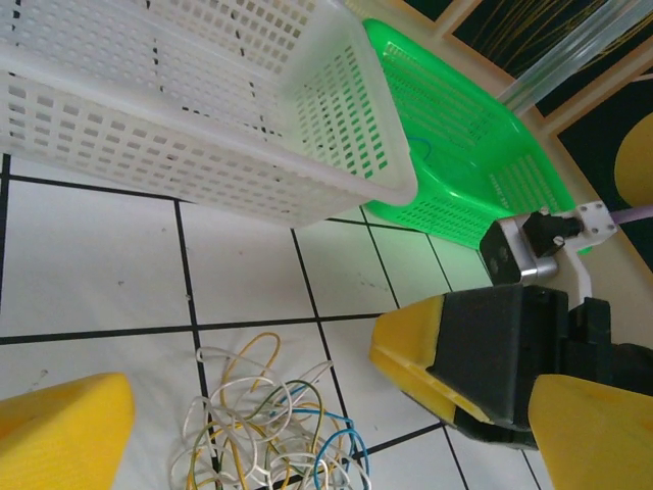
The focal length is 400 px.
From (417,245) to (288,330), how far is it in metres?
0.219

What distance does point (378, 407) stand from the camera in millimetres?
309

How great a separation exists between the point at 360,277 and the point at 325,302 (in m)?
0.055

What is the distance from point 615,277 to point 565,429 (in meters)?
0.690

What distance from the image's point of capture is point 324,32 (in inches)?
16.08

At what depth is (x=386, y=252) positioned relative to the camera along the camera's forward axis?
41.6 centimetres

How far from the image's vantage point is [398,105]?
565 millimetres

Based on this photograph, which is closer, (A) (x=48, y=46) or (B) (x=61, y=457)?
(B) (x=61, y=457)

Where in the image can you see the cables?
[270, 419]

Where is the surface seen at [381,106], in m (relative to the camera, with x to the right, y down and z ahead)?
(0.048, -0.121, 0.345)

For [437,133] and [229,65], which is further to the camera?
[437,133]

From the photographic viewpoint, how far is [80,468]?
0.249ft

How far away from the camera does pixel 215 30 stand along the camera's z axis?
1.288 ft

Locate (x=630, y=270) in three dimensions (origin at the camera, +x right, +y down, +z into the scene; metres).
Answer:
(0.477, 0.035, 0.623)

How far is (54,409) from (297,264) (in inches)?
10.42

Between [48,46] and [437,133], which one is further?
[437,133]

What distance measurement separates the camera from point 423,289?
42.3 centimetres

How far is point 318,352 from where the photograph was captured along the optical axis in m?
0.303
